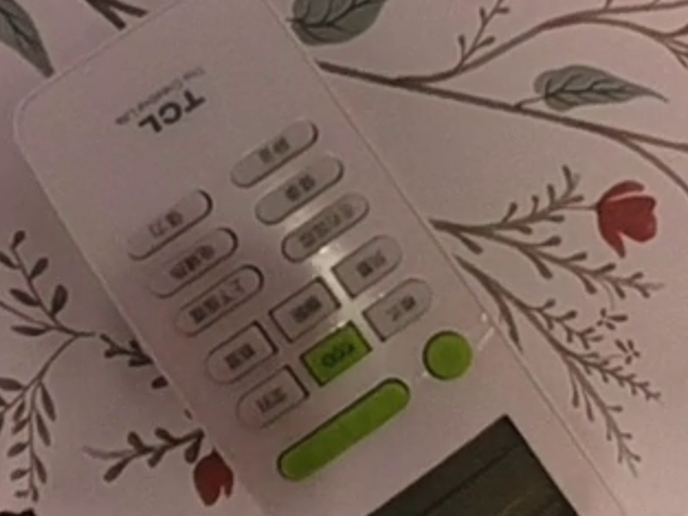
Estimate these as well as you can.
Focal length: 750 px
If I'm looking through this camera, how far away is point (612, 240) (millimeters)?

154 millimeters

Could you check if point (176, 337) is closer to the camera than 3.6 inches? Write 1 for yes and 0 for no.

0

